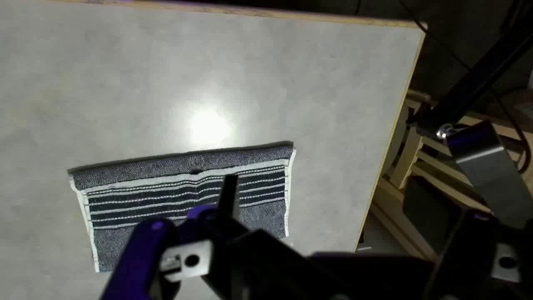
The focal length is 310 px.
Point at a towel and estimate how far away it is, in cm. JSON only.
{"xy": [141, 202], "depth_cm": 58.8}
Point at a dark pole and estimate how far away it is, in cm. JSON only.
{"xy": [479, 75], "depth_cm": 36.2}
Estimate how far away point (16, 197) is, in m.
0.54
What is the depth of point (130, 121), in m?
0.52
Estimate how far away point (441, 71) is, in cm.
161.7
